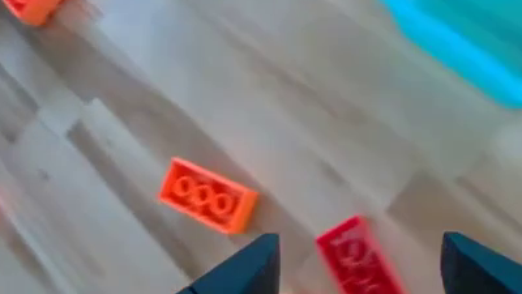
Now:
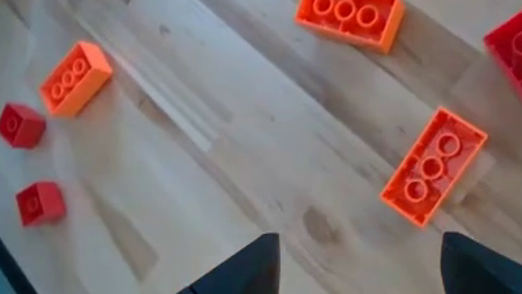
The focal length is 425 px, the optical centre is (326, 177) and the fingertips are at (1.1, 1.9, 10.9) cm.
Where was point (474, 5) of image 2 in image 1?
[316, 199]
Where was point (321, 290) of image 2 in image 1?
out of view
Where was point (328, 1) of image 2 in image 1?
[188, 185]
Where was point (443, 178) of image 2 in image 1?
out of view
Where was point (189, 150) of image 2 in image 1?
out of view
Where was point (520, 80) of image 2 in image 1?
[342, 282]
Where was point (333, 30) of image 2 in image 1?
[191, 212]
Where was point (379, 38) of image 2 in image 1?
[230, 225]
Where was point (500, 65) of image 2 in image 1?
[327, 266]
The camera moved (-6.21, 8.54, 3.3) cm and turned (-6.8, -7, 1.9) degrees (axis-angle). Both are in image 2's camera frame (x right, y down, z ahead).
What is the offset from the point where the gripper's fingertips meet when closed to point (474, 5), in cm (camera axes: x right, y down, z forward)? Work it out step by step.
In image 1: (316, 199)
Lens distortion: small
Without the rotation = (316, 199) rotated by (6.8, 7, -1.9) degrees = (368, 148)
Parallax in y = 148 - 5 = 143 px
Pixels from centre = 148 - 177 = -29 px
Depth = (focal length · move down - pixels from centre · move ahead) / parallax = (425 · 8.54 - (-29) · 3.3) / 143 = (3629.5 - (-95.7)) / 143 = 3725.2 / 143 = 26.1 cm
Right of the camera = (x - centre x) · depth / focal length = (474 - 326) · 26.1 / 425 = 9.1 cm
Down from the camera = (y - centre y) · depth / focal length = (5 - 177) · 26.1 / 425 = -10.6 cm
Offset = (right, down, depth) - fingertips = (9.1, -10.6, 26.1) - (1.1, 1.9, 10.9) = (8.0, -12.5, 15.2) cm
Between the fingers? no
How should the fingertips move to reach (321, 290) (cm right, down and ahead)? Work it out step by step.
In image 1: out of view, so can't triangulate
Estimated depth ≈ 29.3 cm
Right of the camera = (x - centre x) · depth / focal length = (321 - 326) · 29.3 / 425 = -0.3 cm
Down from the camera = (y - centre y) · depth / focal length = (290 - 177) · 29.3 / 425 = 7.8 cm
Offset = (right, down, depth) - fingertips = (-0.3, 7.8, 29.3) - (1.1, 1.9, 10.9) = (-1.4, 5.9, 18.4) cm
Between the fingers? no
